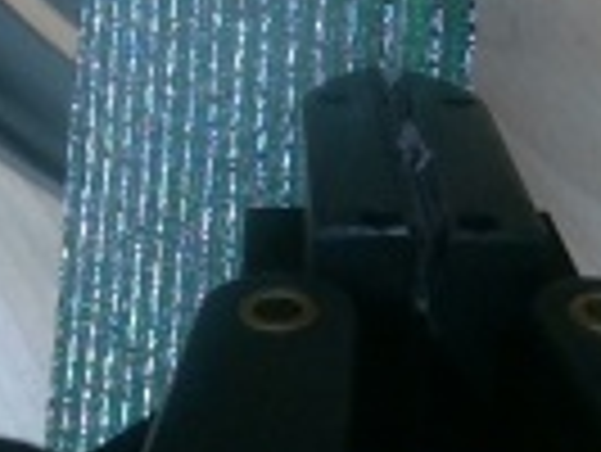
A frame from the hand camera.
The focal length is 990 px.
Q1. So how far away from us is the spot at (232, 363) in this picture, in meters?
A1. 0.069 meters

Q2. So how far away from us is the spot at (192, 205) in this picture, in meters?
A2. 0.165 meters

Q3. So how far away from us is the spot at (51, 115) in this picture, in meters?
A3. 0.250 meters

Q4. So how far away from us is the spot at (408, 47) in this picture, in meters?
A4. 0.120 meters

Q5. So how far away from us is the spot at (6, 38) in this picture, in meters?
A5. 0.249 meters

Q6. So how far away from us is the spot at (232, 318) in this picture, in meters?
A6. 0.074 meters

